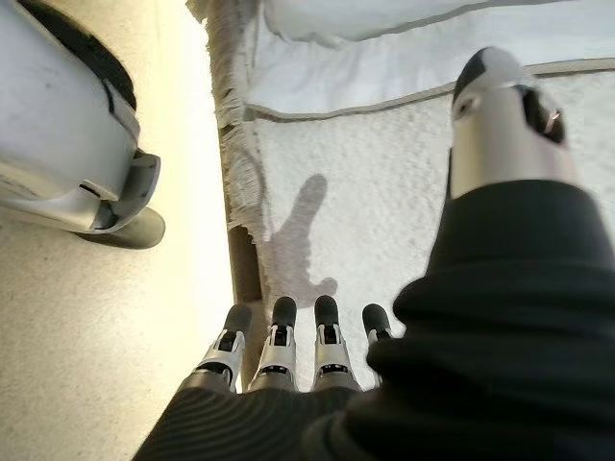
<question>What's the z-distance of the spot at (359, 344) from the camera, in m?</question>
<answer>0.216 meters, roughly.</answer>
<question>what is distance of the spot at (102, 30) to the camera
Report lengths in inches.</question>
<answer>Looks like 16.6 inches.</answer>
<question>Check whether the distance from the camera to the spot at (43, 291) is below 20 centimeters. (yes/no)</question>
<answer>No</answer>
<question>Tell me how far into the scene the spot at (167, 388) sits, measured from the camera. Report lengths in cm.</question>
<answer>Maybe 38.9 centimeters.</answer>
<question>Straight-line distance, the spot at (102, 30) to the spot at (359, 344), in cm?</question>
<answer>Straight line: 53.9 centimeters.</answer>
